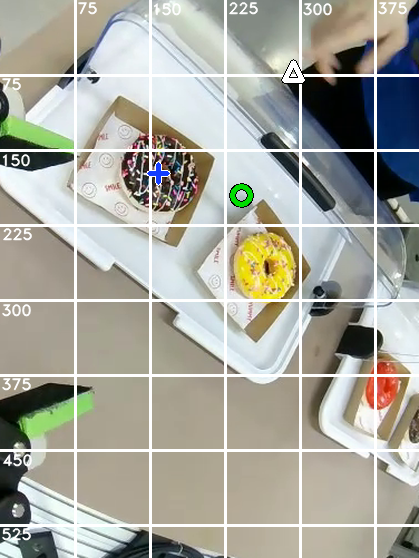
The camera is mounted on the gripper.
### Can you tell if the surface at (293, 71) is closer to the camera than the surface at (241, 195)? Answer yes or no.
no

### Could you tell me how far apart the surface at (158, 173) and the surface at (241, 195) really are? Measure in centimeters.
about 14.0 centimeters

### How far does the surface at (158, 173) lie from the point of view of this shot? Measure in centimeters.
about 43.9 centimeters

